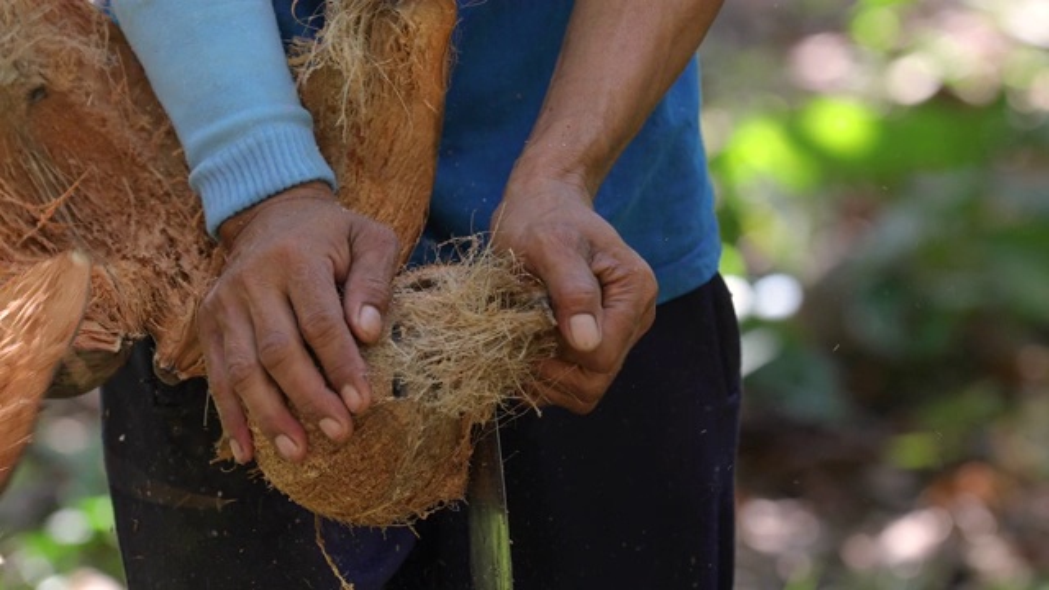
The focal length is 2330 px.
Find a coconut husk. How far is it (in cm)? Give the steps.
Location: (425, 394)
Endpoints: (326, 515), (520, 272)
Apparent size = sqrt((520 - 326)^2 + (515 - 272)^2) = 311 px
Real size ≈ 17.0 cm
Depth = focal length * real size / apparent size = 2330 * 17.0 / 311 = 127.4 cm
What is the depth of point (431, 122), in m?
1.361
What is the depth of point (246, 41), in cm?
132.4
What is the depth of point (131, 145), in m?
1.391
